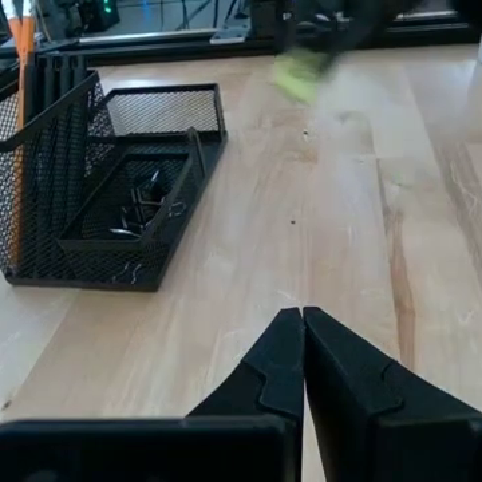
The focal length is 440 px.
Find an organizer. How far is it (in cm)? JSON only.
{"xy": [43, 180], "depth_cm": 24.4}
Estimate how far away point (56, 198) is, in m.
0.255
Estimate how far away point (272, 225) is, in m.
0.292
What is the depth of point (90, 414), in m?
0.196
